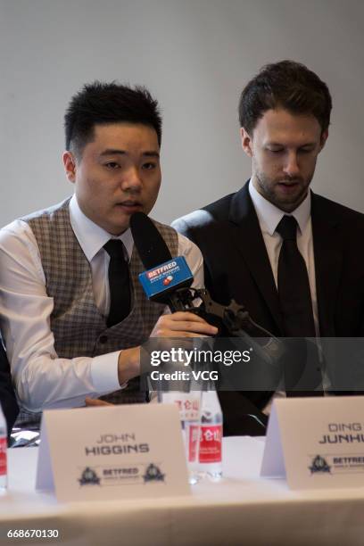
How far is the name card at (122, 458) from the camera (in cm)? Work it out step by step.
Edges: (38, 456), (185, 449)
Real span: about 18.8 cm
Span in pixels = sqrt((185 - 38)^2 + (456 - 449)^2) = 147 px
Focal length: about 2610 px
Depth = focal length * real span / span in pixels = 2610 * 18.8 / 147 = 333.8 cm
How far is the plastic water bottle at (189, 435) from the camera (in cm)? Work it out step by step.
Edges: (191, 391), (190, 484)
Real span: about 12.2 cm
Span in pixels = sqrt((191 - 190)^2 + (484 - 391)^2) = 93 px
Depth = focal length * real span / span in pixels = 2610 * 12.2 / 93 = 342.4 cm
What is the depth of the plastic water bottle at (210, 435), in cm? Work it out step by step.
Edges: (212, 390), (210, 479)
Real span: about 11.7 cm
Span in pixels = sqrt((212 - 210)^2 + (479 - 390)^2) = 89 px
Depth = focal length * real span / span in pixels = 2610 * 11.7 / 89 = 343.1 cm
